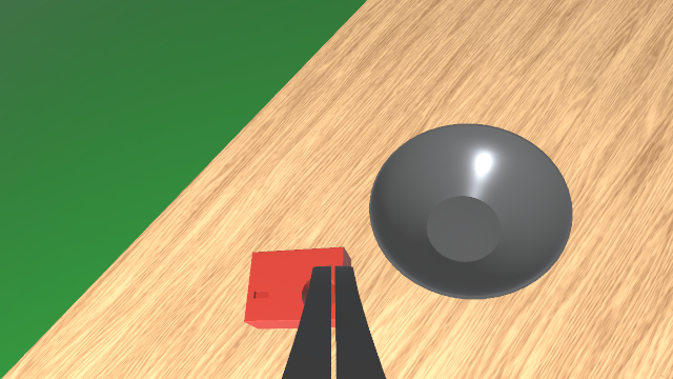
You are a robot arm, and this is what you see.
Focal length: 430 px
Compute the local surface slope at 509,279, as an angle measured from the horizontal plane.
50°
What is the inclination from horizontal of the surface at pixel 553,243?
61°
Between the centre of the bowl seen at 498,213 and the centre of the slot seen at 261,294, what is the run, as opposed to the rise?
196 mm
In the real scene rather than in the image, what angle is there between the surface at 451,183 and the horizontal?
38°
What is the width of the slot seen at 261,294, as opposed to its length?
7 mm
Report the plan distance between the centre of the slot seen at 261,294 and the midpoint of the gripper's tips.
140 mm
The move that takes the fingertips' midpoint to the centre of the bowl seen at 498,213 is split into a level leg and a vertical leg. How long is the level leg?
139 mm
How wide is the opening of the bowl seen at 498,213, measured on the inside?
160 mm
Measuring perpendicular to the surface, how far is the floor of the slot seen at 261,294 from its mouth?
4 mm
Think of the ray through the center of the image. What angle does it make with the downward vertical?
31°
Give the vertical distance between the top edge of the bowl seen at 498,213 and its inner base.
54 mm
